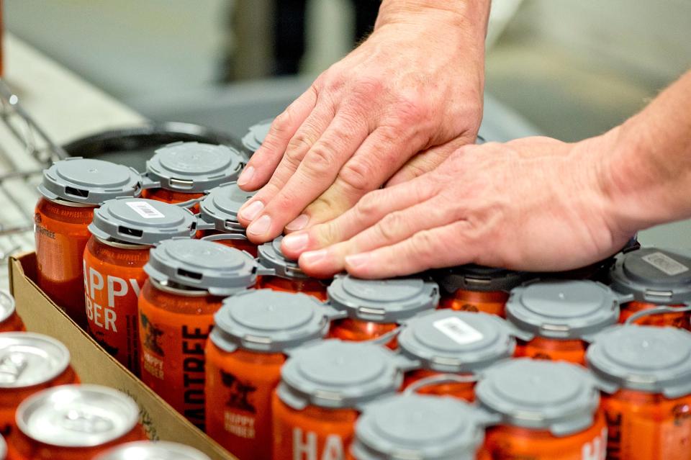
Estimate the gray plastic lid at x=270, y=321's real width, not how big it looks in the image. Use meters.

Roughly 0.062 meters.

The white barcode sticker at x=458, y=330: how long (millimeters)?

Roughly 26 millimeters.

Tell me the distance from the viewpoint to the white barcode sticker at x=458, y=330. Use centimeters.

Roughly 77.2 centimeters.

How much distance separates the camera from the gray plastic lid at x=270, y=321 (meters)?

Roughly 0.771 meters.

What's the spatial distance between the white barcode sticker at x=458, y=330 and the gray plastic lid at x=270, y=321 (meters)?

Roughly 0.097 meters.

